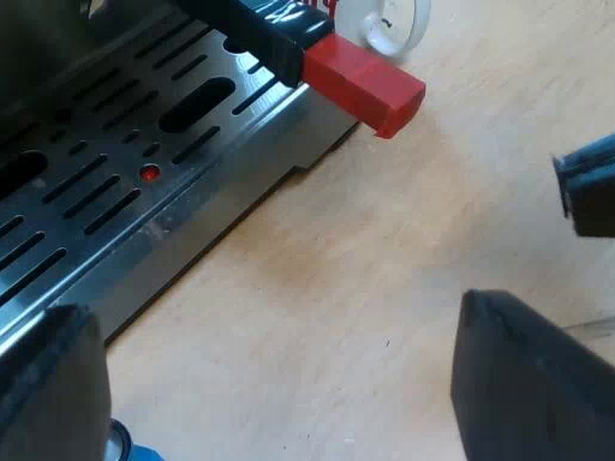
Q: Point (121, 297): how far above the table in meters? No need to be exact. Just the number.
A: 0.04
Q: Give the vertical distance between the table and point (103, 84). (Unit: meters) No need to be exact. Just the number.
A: 0.06
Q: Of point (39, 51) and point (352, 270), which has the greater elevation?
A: point (39, 51)
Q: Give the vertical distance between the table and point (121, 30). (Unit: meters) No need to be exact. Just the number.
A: 0.06
